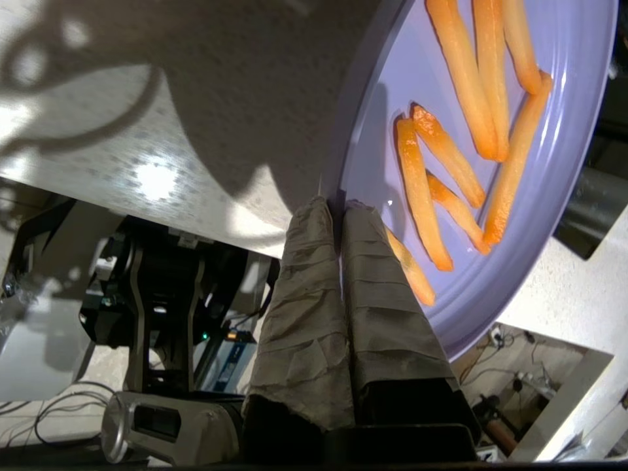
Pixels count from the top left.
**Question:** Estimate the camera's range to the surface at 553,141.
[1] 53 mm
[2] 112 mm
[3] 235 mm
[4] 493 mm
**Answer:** 3

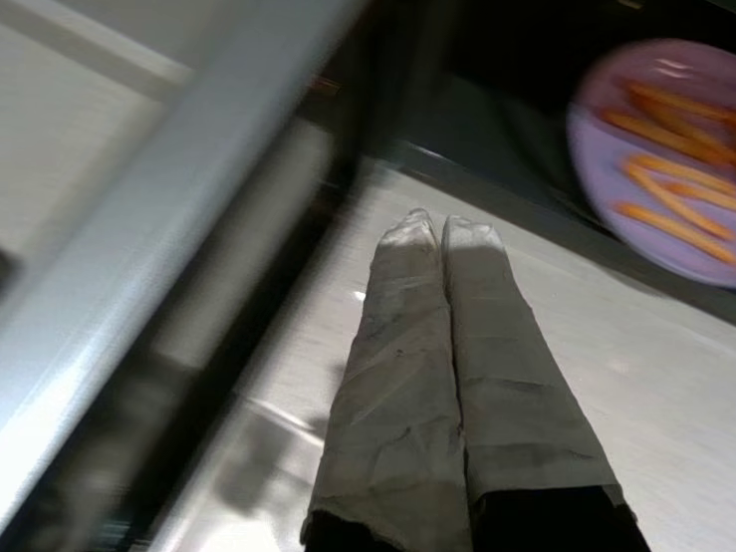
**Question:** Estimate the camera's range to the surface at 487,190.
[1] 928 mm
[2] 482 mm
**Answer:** 2

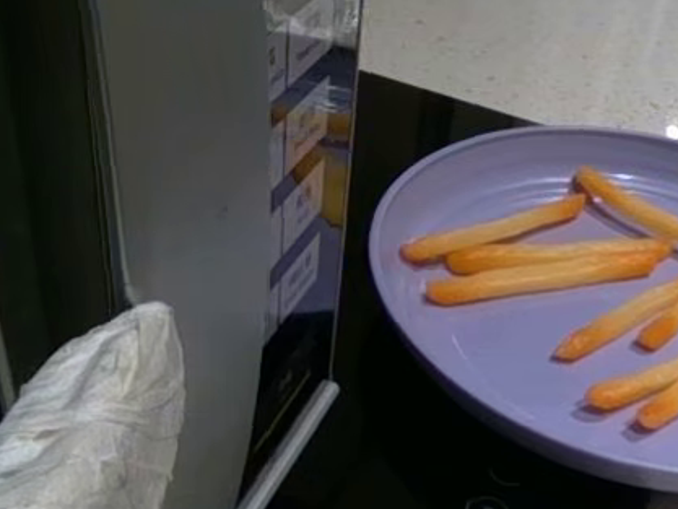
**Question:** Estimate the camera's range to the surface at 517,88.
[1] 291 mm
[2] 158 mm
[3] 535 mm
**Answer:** 3

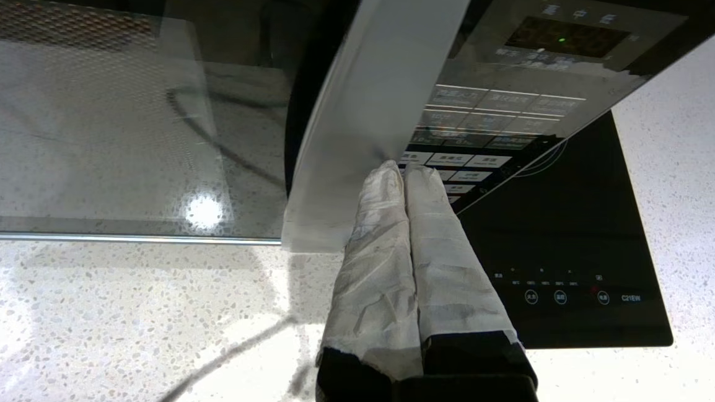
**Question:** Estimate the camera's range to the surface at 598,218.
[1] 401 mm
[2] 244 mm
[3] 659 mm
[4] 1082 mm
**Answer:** 1

